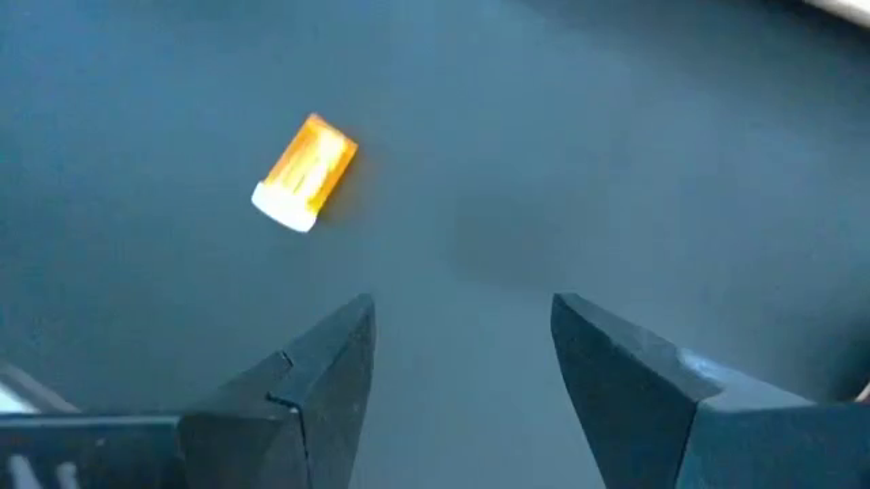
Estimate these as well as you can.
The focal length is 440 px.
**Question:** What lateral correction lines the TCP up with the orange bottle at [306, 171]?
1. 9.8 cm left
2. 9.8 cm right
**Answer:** 1

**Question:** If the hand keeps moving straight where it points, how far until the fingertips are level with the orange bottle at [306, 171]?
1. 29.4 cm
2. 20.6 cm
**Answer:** 2

